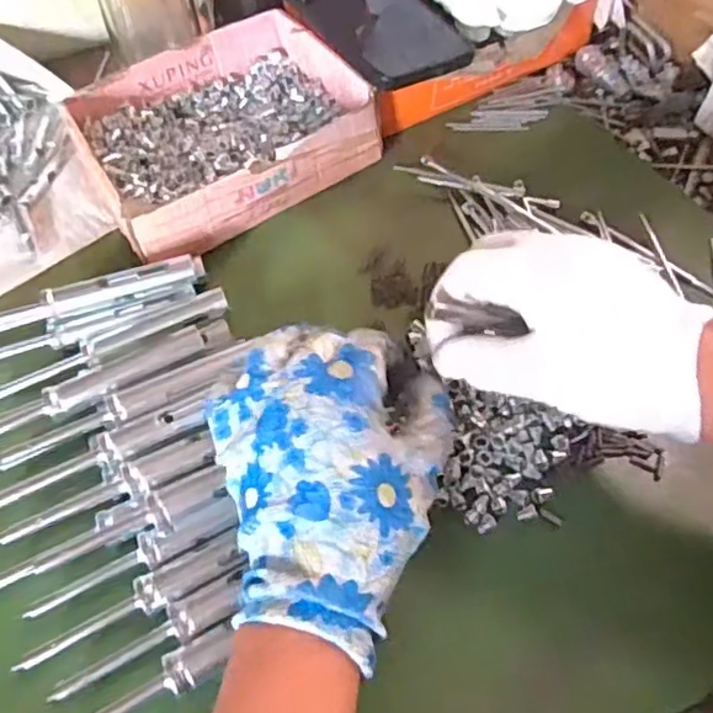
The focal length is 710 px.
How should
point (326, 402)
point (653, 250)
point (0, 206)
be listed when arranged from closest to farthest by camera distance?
point (326, 402) < point (653, 250) < point (0, 206)

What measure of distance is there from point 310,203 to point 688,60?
28.1 centimetres

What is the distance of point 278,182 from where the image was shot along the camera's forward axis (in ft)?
1.43

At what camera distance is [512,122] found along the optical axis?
49.4 cm

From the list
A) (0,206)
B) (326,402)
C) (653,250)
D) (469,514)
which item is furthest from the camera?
(0,206)

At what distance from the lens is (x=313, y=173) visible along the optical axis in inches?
17.54

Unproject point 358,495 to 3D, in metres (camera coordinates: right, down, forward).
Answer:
(0.000, 0.052, 0.278)

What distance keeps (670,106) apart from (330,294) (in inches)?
10.78

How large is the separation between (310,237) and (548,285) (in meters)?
0.19

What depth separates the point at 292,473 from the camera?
0.936 ft

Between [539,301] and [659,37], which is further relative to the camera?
[659,37]

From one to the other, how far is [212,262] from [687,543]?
303 millimetres

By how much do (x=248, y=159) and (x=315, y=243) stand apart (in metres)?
0.07

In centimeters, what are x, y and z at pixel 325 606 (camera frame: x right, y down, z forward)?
(-1.2, 9.0, 26.7)

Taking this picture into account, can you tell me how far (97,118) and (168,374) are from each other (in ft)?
0.67

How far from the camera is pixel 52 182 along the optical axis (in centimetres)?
48.3

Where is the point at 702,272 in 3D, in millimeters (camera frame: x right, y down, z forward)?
(201, -50, 424)

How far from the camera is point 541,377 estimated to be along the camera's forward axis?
0.30 m

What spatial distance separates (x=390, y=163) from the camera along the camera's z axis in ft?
1.57

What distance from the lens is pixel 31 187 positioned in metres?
0.48

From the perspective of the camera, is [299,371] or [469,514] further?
[469,514]

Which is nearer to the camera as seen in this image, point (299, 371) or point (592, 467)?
point (299, 371)

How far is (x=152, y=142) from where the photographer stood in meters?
0.47
